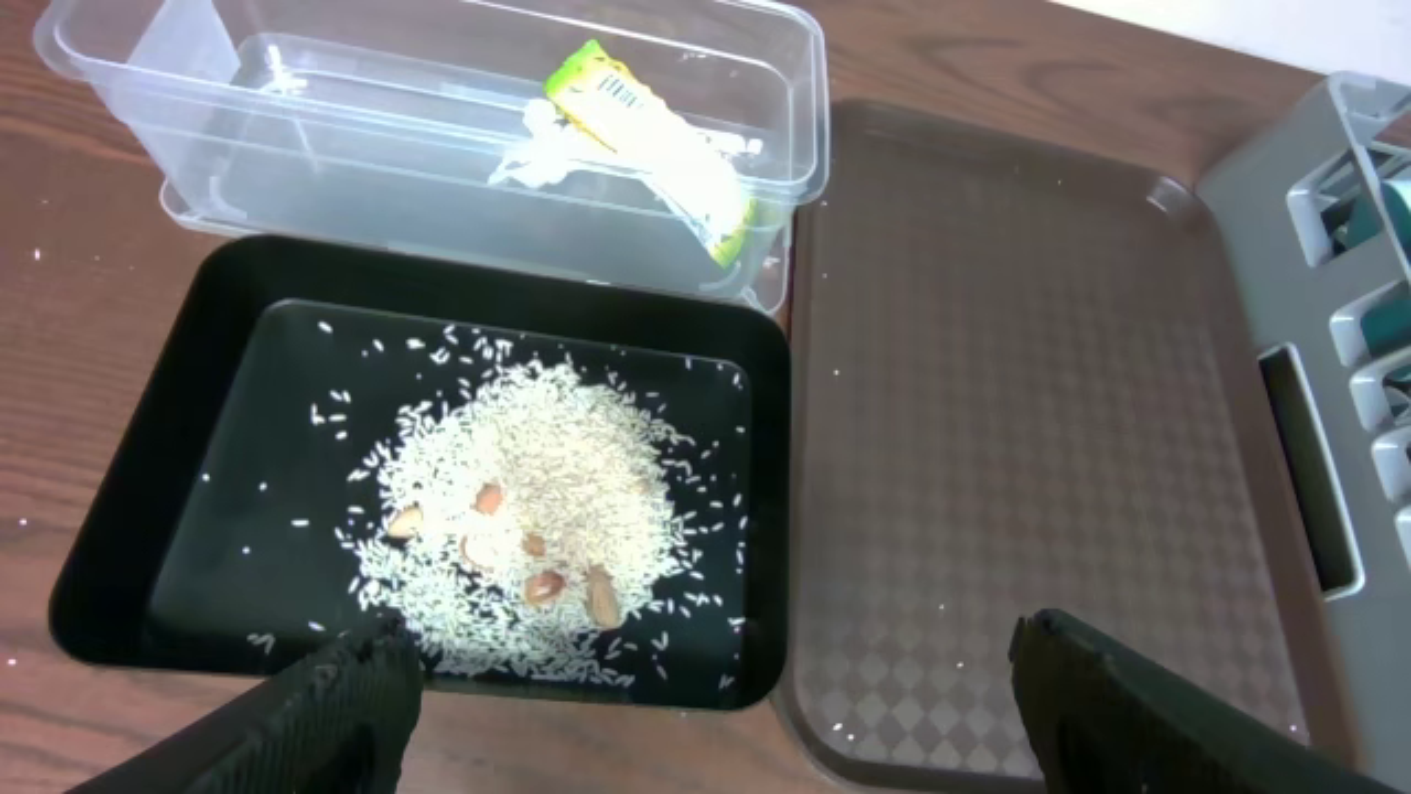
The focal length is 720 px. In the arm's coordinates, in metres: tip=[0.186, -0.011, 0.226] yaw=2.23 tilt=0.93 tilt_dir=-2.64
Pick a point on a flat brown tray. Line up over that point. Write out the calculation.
Flat brown tray: pixel (1037, 398)
Where the gripper would land: (592, 718)
Error right in the image ≈ 0.243 m
Error up in the image ≈ 0.173 m
Image right, in the arm's axes = (cos(yaw), sin(yaw)) = (cos(2.23), sin(2.23)) = (-0.612, 0.790)
Image up, in the arm's axes = (-sin(yaw), cos(yaw)) = (-0.790, -0.612)
Move = error right × image right + error up × image up = 0.243 × (-0.612, 0.790) + 0.173 × (-0.790, -0.612) = (-0.285, 0.086) m
New position = tip + move = (0.186, -0.011) + (-0.285, 0.086) = (-0.099, 0.075) m
Length of the move = √((-0.285)² + 0.086²) = 0.298 m
Lined up to begin with (within 0.02 m)? 0.298 ≥ 0.02, so no
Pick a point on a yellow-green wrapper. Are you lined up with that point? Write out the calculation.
Yellow-green wrapper: pixel (651, 144)
Where the gripper would land: (592, 718)
Error right in the image ≈ 0.007 m
Error up in the image ≈ 0.280 m
Image right, in the arm's axes = (cos(yaw), sin(yaw)) = (cos(2.23), sin(2.23)) = (-0.612, 0.790)
Image up, in the arm's axes = (-sin(yaw), cos(yaw)) = (-0.790, -0.612)
Move = error right × image right + error up × image up = 0.007 × (-0.612, 0.790) + 0.280 × (-0.790, -0.612) = (-0.225, -0.166) m
New position = tip + move = (0.186, -0.011) + (-0.225, -0.166) = (-0.039, -0.177) m
Length of the move = √((-0.225)² + (-0.166)²) = 0.280 m
Lined up (within 0.02 m)? 0.280 ≥ 0.02, so no
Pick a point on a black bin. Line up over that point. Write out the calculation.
Black bin: pixel (179, 486)
Where the gripper would land: (592, 718)
Error right in the image ≈ -0.183 m
Error up in the image ≈ 0.089 m
Image right, in the arm's axes = (cos(yaw), sin(yaw)) = (cos(2.23), sin(2.23)) = (-0.612, 0.790)
Image up, in the arm's axes = (-sin(yaw), cos(yaw)) = (-0.790, -0.612)
Move = error right × image right + error up × image up = -0.183 × (-0.612, 0.790) + 0.089 × (-0.790, -0.612) = (0.042, -0.199) m
New position = tip + move = (0.186, -0.011) + (0.042, -0.199) = (0.228, -0.210) m
Length of the move = √(0.042² + (-0.199)²) = 0.203 m
Lined up to begin with (within 0.02 m)? 0.203 ≥ 0.02, so no
